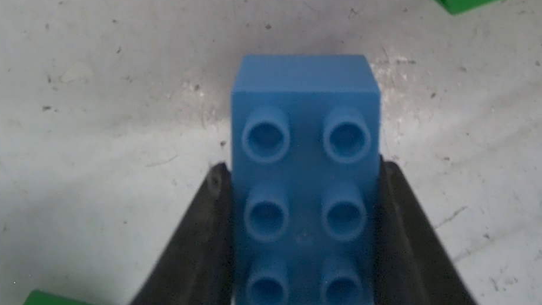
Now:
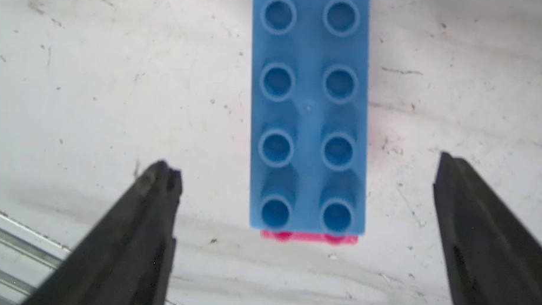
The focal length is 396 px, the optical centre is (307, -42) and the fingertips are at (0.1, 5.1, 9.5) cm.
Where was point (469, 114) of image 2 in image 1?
[539, 203]
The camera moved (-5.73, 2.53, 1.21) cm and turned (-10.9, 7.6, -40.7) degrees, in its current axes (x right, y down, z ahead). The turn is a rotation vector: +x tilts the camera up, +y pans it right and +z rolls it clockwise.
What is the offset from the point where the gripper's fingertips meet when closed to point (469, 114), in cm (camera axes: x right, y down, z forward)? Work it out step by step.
Same point in image 1: (539, 203)
Lens distortion: small
Corrected for the turn = (539, 203) rotated by (10.9, -7.6, 40.7) degrees = (299, 167)
Parallax in x = 299 − 469 = -170 px
Pixels from centre = 299 − 307 = -8 px
Depth = (focal length × move right − pixels from centre × move ahead) ÷ parallax = (396 × (-5.73) − (-8) × 1.21) ÷ (-170) = (-2269.08 − (-9.68)) ÷ (-170) = -2259.4 ÷ (-170) = 13.3 cm
Right of the camera ≈ 5.5 cm
Down from the camera ≈ 4.9 cm
Offset = (right, down, depth) − fingertips = (5.5, 4.9, 13.3) − (0.1, 5.1, 9.5) = (5.4, -0.2, 3.8) cm
Would closing now pinch that exact spot? no
